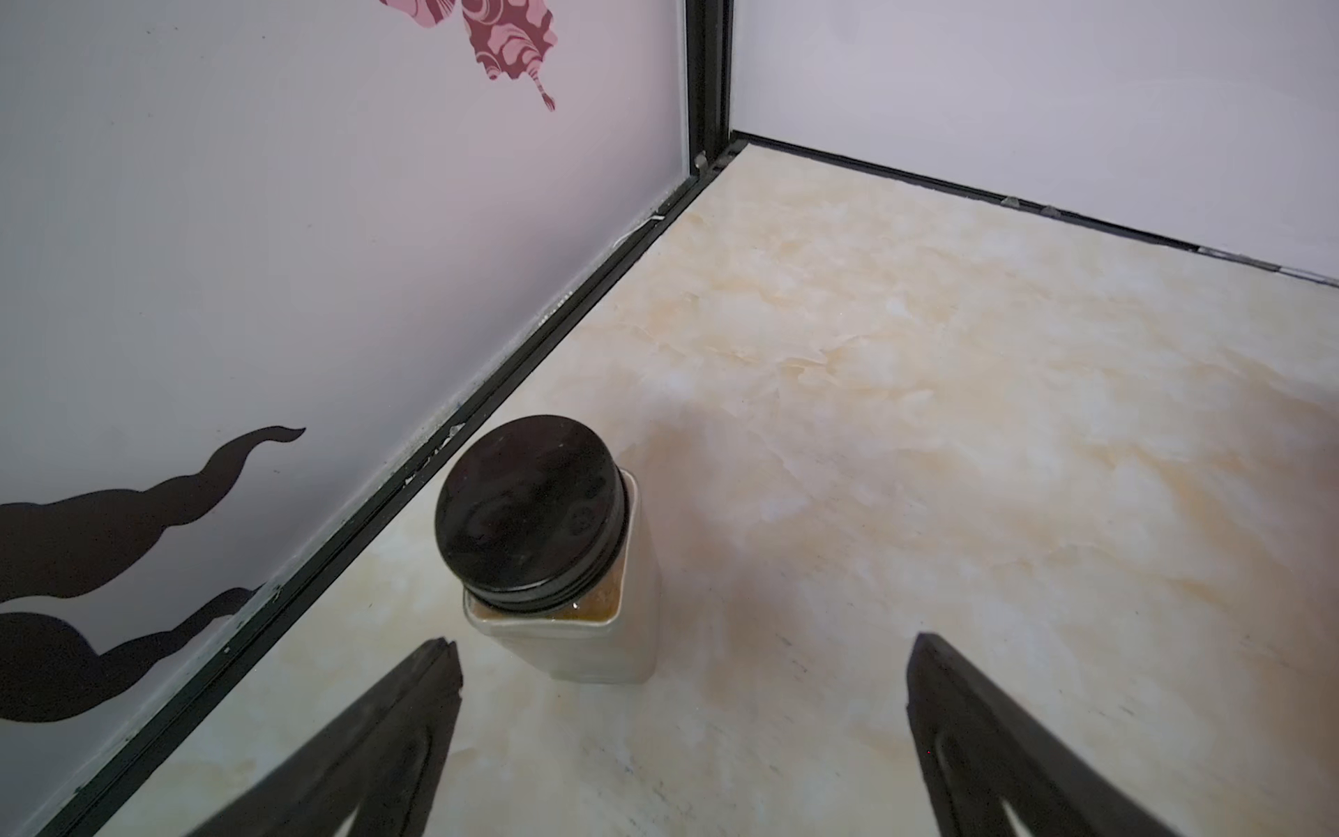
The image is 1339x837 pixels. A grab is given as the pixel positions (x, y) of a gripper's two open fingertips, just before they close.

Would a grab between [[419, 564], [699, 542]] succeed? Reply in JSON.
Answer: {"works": true}

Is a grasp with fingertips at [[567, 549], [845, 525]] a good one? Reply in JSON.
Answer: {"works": false, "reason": "finger_hits_object"}

